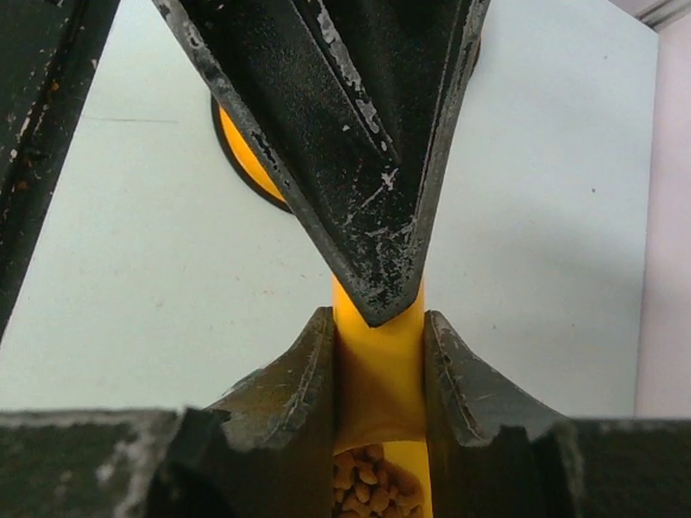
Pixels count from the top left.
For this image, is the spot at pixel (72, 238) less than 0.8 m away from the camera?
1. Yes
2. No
1. Yes

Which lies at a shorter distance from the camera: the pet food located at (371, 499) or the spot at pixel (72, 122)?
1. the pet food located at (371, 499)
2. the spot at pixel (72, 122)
1. the pet food located at (371, 499)

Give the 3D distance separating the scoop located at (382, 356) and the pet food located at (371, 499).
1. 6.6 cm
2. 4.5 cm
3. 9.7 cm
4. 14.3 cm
2. 4.5 cm

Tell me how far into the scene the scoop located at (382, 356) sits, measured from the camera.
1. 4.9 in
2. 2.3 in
1. 4.9 in

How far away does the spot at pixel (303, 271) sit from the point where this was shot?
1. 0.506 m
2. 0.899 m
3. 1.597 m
1. 0.506 m

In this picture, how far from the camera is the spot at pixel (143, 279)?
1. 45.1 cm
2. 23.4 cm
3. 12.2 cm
1. 45.1 cm

